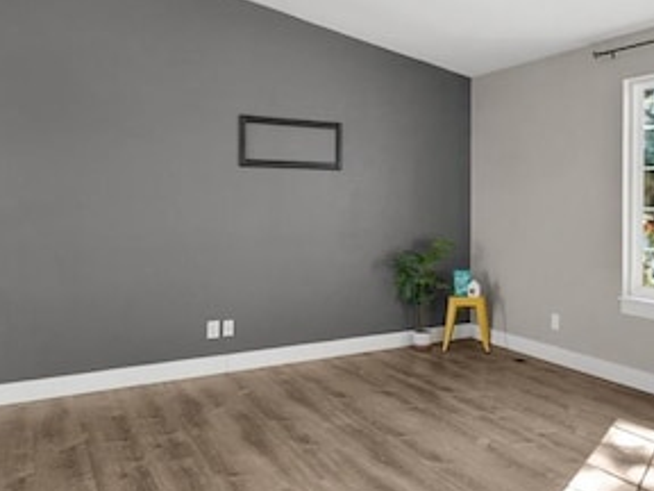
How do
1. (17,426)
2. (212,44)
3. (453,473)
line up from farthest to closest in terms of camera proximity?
(212,44) > (17,426) > (453,473)

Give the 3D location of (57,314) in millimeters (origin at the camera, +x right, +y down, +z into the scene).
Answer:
(-1745, 458, 4992)

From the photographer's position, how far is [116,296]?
5118 millimetres

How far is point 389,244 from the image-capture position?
5891 millimetres

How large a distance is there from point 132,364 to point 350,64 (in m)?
2.91

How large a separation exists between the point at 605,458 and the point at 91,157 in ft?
12.8

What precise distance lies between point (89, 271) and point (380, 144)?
246 centimetres

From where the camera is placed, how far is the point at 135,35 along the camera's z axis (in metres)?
5.11

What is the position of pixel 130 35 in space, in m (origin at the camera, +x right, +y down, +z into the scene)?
(-1.35, -1.52, 5.10)

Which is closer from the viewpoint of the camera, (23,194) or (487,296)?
(23,194)

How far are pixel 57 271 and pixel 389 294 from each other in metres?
2.51

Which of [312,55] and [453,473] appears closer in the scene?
[453,473]

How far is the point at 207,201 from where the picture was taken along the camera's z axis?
17.4ft

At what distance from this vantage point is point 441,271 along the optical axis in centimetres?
612

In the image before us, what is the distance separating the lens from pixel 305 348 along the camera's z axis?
18.4 ft

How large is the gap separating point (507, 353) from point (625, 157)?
6.65 feet

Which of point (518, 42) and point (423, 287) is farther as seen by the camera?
point (423, 287)

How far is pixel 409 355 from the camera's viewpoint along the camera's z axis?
221 inches

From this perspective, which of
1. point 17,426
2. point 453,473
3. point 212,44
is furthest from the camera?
point 212,44

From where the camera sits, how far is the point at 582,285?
4.80 meters

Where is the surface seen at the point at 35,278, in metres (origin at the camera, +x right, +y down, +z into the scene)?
(-1.87, 0.21, 4.95)

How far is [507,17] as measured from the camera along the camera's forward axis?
443 cm

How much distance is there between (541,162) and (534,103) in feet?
1.70
